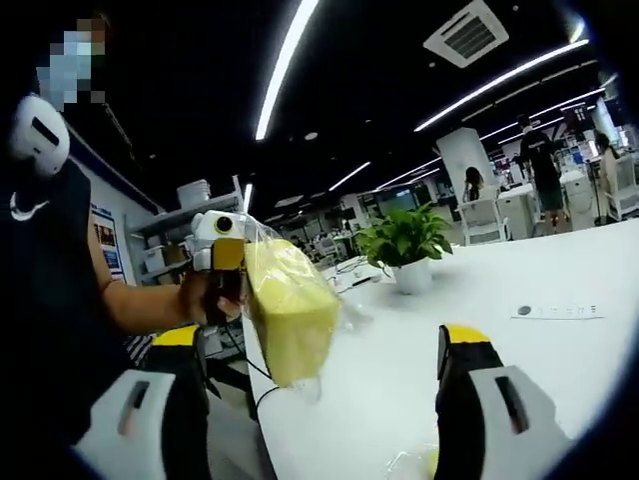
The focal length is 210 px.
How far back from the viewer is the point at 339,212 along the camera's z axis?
5747mm

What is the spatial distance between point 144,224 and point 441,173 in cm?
614.9

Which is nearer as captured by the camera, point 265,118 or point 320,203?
point 265,118

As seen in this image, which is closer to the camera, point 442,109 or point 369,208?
point 442,109

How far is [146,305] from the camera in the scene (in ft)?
0.79

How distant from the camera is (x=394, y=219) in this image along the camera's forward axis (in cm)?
67.9

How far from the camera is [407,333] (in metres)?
0.49

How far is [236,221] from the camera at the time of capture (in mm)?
274

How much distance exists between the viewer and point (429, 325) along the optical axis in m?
0.48

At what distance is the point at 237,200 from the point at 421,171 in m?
4.93

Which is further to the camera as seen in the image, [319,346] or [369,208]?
[369,208]

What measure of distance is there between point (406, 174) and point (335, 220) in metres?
2.42

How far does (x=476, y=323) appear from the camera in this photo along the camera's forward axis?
14.90 inches

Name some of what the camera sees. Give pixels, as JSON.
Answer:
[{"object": "white desk", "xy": [499, 340]}]

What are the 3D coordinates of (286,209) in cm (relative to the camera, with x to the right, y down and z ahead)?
(-100.6, -77.9, 585.6)

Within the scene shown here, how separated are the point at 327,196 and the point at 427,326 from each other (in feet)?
18.45

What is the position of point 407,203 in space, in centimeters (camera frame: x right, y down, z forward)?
(236.6, -92.3, 540.0)

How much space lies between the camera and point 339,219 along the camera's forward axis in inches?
226.52
